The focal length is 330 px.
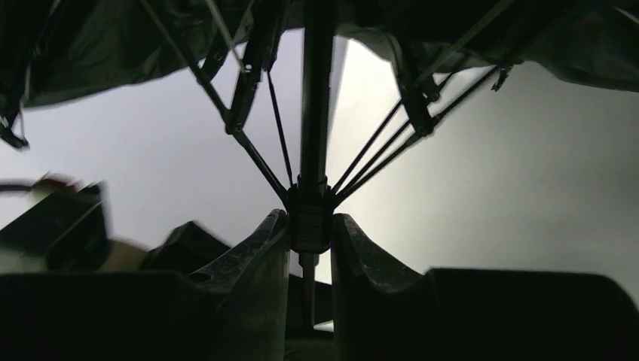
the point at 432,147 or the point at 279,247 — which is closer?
the point at 279,247

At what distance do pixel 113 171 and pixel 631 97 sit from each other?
760 mm

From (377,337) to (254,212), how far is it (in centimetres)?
71.7

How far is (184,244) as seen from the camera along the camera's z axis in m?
0.20

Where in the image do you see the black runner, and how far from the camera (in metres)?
(309, 196), 0.130 metres

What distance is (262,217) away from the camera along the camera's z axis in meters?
0.76

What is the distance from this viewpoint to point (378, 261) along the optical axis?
3.48 inches

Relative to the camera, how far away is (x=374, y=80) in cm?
64.9

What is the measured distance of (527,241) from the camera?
312mm

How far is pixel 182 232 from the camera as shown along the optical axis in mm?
202

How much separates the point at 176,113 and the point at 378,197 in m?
0.46

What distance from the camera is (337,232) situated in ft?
0.38

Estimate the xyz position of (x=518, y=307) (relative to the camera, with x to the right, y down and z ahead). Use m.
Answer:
(0.020, 0.013, 0.032)

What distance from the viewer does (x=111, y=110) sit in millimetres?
637

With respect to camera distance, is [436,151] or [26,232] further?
[436,151]

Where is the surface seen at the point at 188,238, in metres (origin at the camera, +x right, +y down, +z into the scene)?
(-0.080, 0.037, 0.201)

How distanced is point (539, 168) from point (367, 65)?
456mm

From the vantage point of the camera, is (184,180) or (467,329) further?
(184,180)

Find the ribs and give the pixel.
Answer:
[249, 147]
